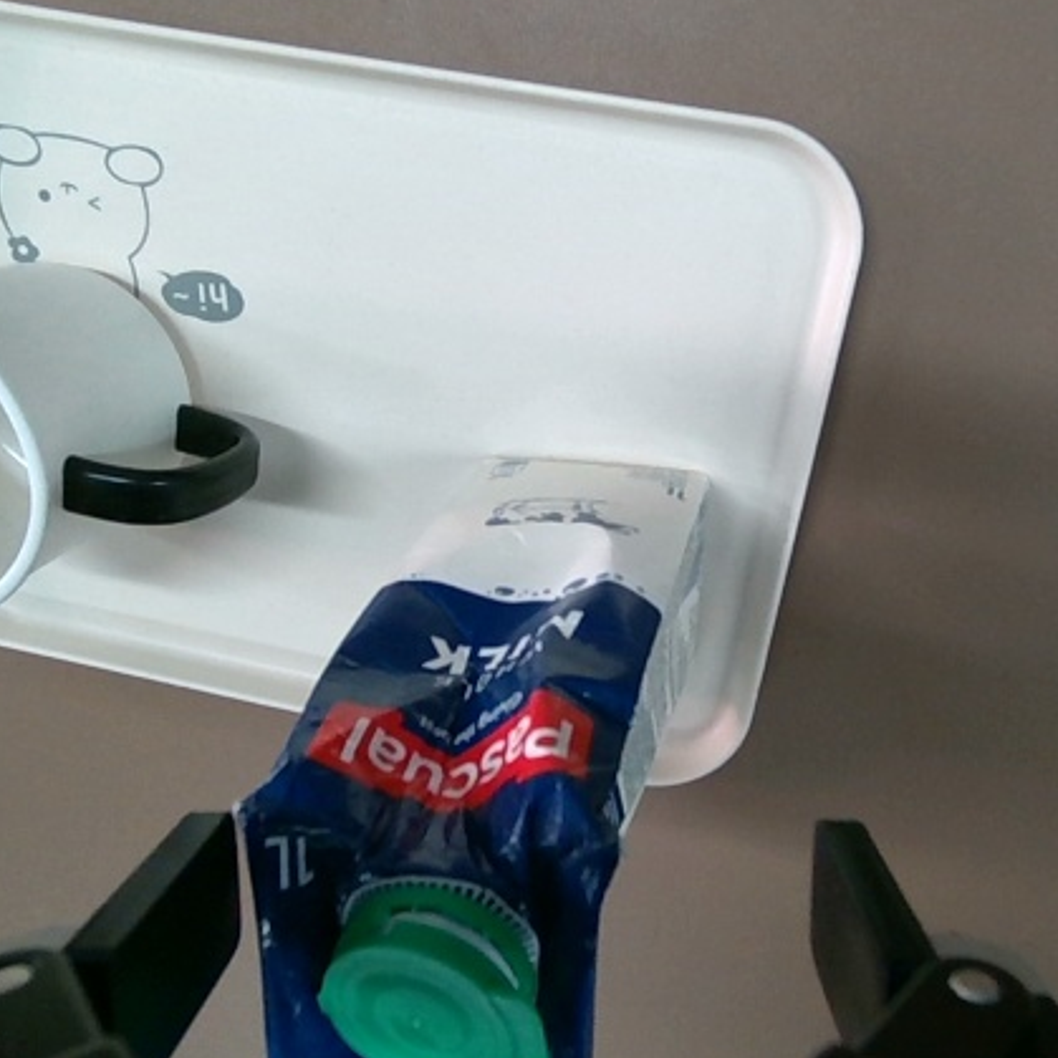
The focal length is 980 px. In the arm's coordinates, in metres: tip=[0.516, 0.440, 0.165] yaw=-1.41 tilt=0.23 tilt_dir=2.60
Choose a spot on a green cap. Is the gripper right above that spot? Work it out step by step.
Green cap: at (427, 991)
Going straight down, the gripper lands at: (535, 844)
Offset right in the picture ≈ -0.010 m
Offset up in the picture ≈ -0.003 m
Picture right, in the arm's axes = (cos(yaw), sin(yaw)) = (cos(-1.41), sin(-1.41)) = (0.160, -0.987)
Picture up, in the arm's axes = (-sin(yaw), cos(yaw)) = (0.987, 0.160)
Move = offset right · picture right + offset up · picture up = -0.010 · (0.160, -0.987) + (-0.003) · (0.987, 0.160) = (-0.005, 0.009) m
Goal = tip + move = (0.516, 0.440) + (-0.005, 0.009) = (0.511, 0.449) m
Distance to move = √((-0.005)² + 0.009²) = 0.010 m
Lined up (within 0.02 m)? 0.010 < 0.02, so yes
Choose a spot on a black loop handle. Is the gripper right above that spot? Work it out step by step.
Black loop handle: at (102, 491)
Going straight down, the gripper lands at: (535, 844)
Offset right in the picture ≈ -0.131 m
Offset up in the picture ≈ 0.032 m
Picture right, in the arm's axes = (cos(yaw), sin(yaw)) = (cos(-1.41), sin(-1.41)) = (0.160, -0.987)
Picture up, in the arm's axes = (-sin(yaw), cos(yaw)) = (0.987, 0.160)
Move = offset right · picture right + offset up · picture up = -0.131 · (0.160, -0.987) + 0.032 · (0.987, 0.160) = (0.011, 0.134) m
Goal = tip + move = (0.516, 0.440) + (0.011, 0.134) = (0.527, 0.574) m
Distance to move = √(0.011² + 0.134²) = 0.134 m
Lined up (within 0.02 m)? 0.134 ≥ 0.02, so no
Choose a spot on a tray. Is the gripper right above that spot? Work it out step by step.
Tray: at (427, 271)
Going straight down, the gripper lands at: (535, 844)
Offset right in the picture ≈ -0.065 m
Offset up in the picture ≈ 0.082 m
Picture right, in the arm's axes = (cos(yaw), sin(yaw)) = (cos(-1.41), sin(-1.41)) = (0.160, -0.987)
Picture up, in the arm's axes = (-sin(yaw), cos(yaw)) = (0.987, 0.160)
Move = offset right · picture right + offset up · picture up = -0.065 · (0.160, -0.987) + 0.082 · (0.987, 0.160) = (0.071, 0.077) m
Goal = tip + move = (0.516, 0.440) + (0.071, 0.077) = (0.587, 0.517) m
Distance to move = √(0.071² + 0.077²) = 0.105 m
Lined up (within 0.02 m)? 0.105 ≥ 0.02, so no
